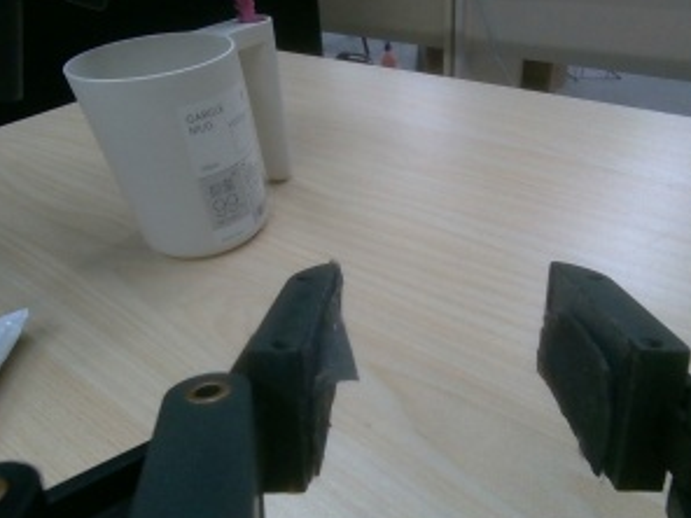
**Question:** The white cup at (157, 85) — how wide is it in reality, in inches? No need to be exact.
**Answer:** 3 inches

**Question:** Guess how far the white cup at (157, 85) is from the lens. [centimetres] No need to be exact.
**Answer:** 21 centimetres

